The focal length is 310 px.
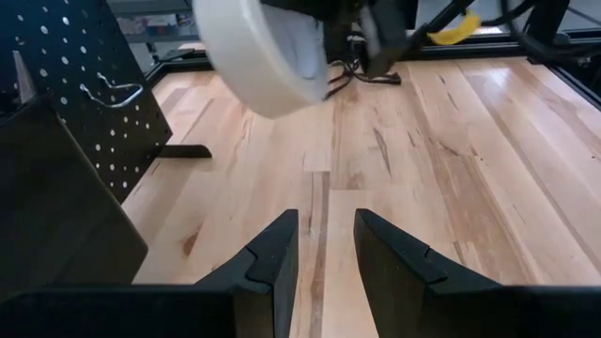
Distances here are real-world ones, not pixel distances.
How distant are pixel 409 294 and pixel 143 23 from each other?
2.85 m

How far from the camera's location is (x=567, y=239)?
0.879 feet

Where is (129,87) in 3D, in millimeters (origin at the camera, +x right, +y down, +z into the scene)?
(-193, -93, 335)

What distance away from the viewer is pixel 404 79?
1.734 feet

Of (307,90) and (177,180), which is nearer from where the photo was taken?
(307,90)

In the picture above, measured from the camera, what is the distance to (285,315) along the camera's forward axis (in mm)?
77

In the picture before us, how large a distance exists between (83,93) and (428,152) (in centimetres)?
37.5

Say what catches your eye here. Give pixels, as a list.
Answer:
- wire hook [113,94]

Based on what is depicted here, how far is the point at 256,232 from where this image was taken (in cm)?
30.6

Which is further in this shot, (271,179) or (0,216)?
(271,179)

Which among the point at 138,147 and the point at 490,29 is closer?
the point at 138,147

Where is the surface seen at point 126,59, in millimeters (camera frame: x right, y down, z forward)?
(-196, -125, 334)

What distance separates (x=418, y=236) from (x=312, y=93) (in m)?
0.17

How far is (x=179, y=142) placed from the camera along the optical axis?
0.44 m

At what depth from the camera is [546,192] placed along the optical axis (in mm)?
310

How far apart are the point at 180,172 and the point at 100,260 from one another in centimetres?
20.8

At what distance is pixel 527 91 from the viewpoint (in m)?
0.46

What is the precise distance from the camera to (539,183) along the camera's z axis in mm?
321
